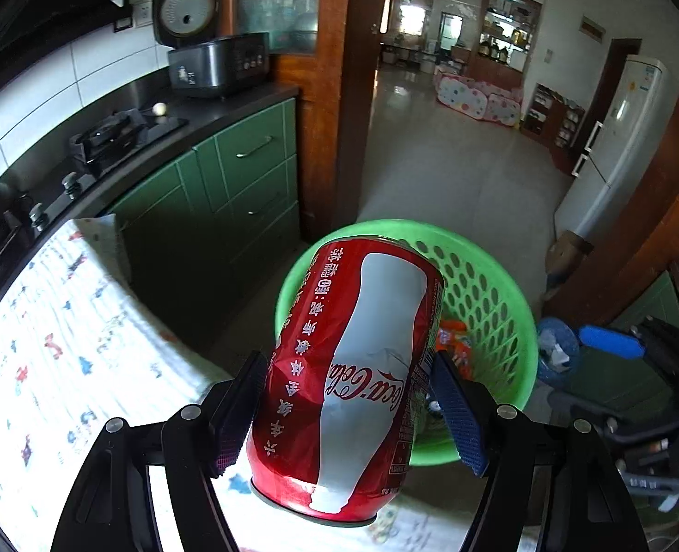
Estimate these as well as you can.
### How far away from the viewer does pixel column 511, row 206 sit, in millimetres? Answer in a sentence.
From where the picture was taken, pixel column 511, row 206 is about 1750 millimetres away.

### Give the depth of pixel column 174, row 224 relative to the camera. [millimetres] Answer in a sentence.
From the lens, pixel column 174, row 224 is about 605 millimetres away.

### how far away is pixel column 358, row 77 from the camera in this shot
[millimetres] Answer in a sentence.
Measured from the camera, pixel column 358, row 77 is 789 millimetres away.

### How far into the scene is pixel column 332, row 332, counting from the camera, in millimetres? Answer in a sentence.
The picture puts pixel column 332, row 332 at a depth of 95 millimetres.

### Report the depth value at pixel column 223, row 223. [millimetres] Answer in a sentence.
In camera coordinates, pixel column 223, row 223 has a depth of 776 millimetres.

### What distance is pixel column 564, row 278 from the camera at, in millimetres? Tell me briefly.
Pixel column 564, row 278 is at a depth of 1253 millimetres.

